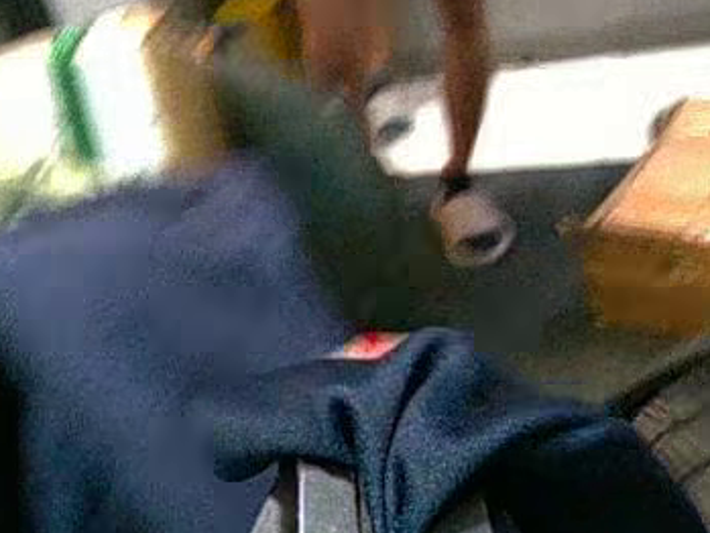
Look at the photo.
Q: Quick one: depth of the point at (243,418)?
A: about 101mm
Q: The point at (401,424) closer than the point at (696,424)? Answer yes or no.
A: yes
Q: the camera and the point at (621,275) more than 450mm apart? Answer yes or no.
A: yes
